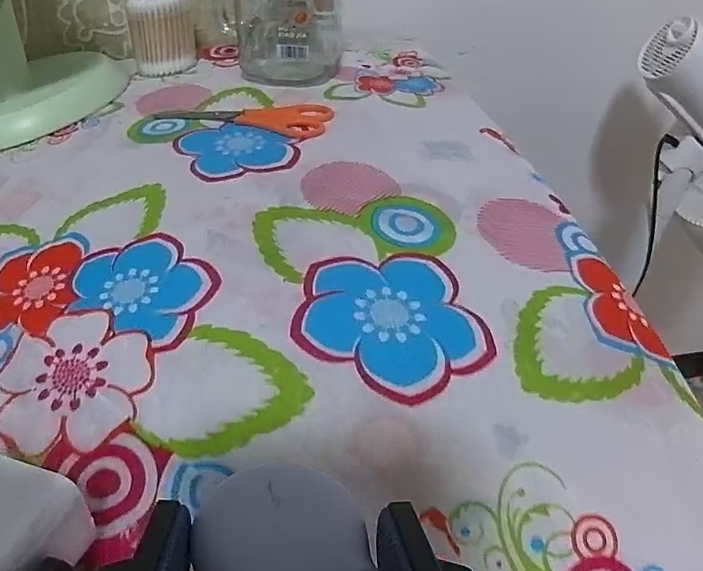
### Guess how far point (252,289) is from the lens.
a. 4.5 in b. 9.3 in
b

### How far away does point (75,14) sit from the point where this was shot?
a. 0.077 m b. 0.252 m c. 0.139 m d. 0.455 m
d

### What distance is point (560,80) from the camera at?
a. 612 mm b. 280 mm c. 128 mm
a

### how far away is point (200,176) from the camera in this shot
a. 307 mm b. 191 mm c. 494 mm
a

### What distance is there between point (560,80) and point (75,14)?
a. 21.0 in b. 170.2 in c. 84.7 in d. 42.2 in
a

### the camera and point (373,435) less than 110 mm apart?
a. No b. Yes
a

